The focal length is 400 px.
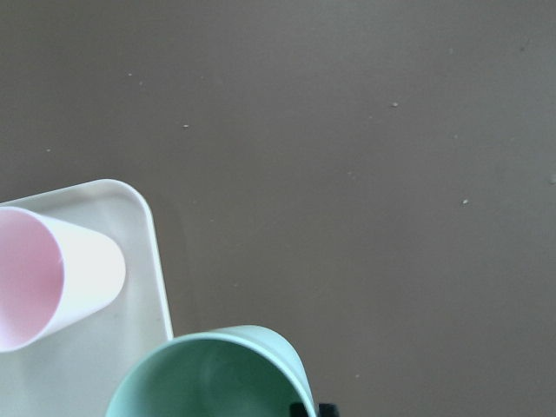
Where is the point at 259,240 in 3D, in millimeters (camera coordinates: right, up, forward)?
(-14, -23, 282)

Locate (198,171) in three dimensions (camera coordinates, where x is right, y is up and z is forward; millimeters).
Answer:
(-59, 26, 293)

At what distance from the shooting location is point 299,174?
0.284 meters

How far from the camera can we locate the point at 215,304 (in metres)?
0.281

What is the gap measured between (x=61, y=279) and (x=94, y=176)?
0.080 m

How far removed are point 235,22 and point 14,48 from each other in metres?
0.184

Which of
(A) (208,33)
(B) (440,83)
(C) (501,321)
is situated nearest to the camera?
(C) (501,321)

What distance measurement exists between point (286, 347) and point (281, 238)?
72 mm

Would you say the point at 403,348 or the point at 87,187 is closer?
the point at 403,348

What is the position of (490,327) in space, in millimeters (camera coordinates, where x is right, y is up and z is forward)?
(135, -77, 257)

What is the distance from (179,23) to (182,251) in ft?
0.572

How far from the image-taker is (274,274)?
27.8cm

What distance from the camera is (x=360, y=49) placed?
0.288m

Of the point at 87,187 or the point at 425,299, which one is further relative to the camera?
the point at 87,187

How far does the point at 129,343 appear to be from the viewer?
28.5 centimetres

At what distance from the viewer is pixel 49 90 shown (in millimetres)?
315

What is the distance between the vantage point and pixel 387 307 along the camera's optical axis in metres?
0.266

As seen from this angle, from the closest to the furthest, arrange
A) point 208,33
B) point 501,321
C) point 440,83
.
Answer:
point 501,321 → point 440,83 → point 208,33

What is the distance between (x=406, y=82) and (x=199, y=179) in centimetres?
16.2

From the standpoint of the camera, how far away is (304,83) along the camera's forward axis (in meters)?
0.290

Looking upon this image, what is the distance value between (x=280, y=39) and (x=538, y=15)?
179mm

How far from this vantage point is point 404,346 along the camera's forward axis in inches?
10.32

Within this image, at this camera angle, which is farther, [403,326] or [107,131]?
[107,131]
